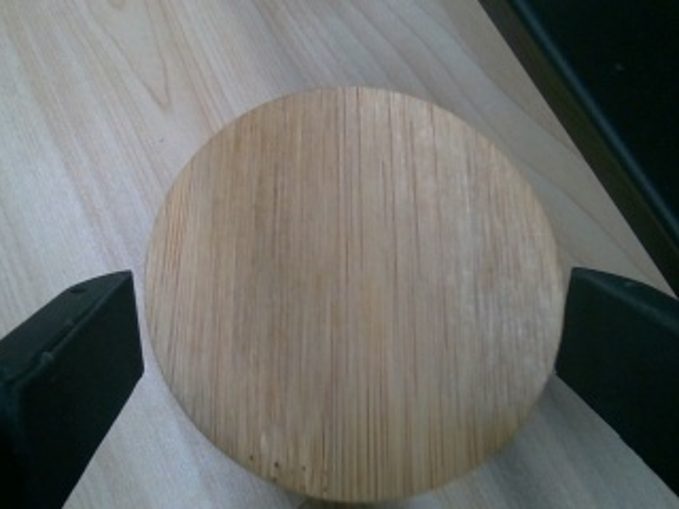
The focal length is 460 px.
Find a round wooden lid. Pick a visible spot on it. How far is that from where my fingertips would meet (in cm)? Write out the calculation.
Where the fingertips would meet: at (341, 281), depth ~ 11.2 cm
Round wooden lid: at (357, 285), depth ~ 7.3 cm
Ahead = object depth - fingertip depth = 7.3 - 11.2 = -3.9 cm
Right of the fingertips ~ 0.0 cm
Down from the fingertips ~ -0.2 cm
Distance = sqrt(ahead**2 + right**2 + down**2) = sqrt((-3.9)**2 + 0.0**2 + (-0.2)**2) = 3.9 cm
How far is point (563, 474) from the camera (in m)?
0.147
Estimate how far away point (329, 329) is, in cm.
7.2
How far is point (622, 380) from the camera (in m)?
0.076
